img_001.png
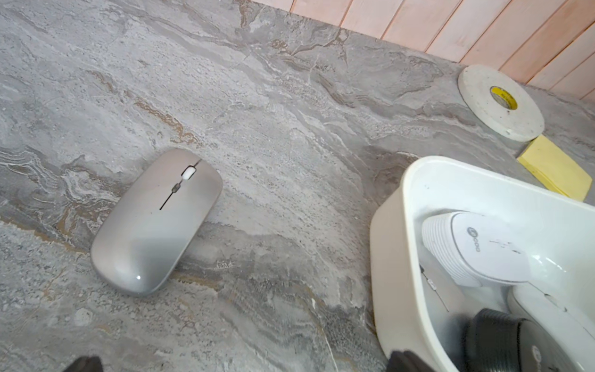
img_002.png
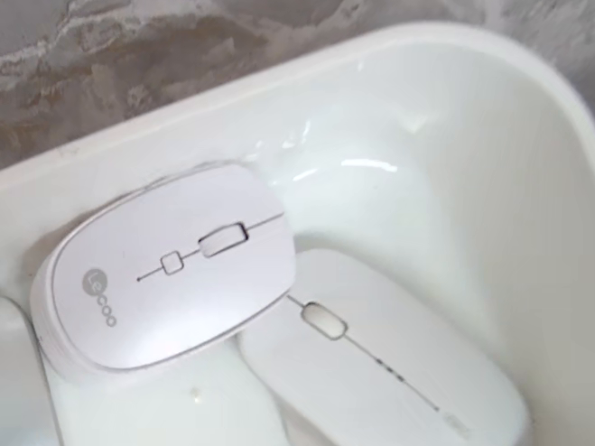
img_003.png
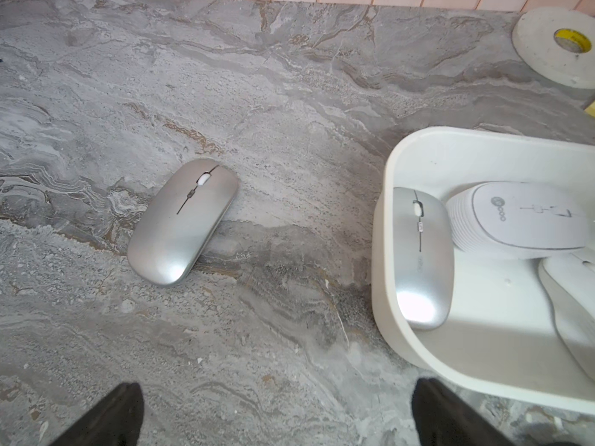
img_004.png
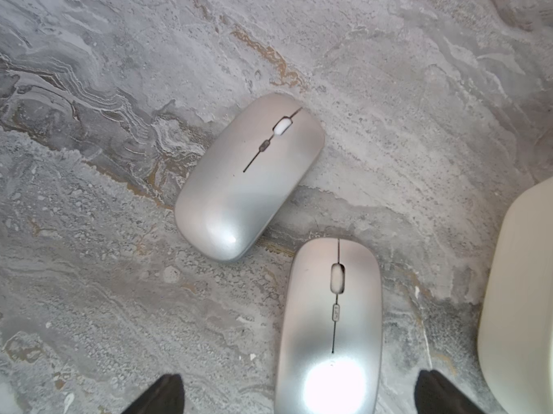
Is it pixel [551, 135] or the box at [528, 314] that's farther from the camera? Pixel [551, 135].
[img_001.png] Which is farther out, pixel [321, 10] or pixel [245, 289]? Pixel [321, 10].
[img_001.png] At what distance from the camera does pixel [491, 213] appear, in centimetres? 30.9 cm.
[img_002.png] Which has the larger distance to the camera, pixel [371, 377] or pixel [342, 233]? Pixel [342, 233].
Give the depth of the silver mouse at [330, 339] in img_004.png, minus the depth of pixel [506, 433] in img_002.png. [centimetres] -9.1 cm.
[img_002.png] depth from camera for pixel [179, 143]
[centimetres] 20.2 cm.
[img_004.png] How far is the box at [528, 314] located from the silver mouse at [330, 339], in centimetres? 9.1 cm.
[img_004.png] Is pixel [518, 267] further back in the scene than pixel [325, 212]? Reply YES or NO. NO.
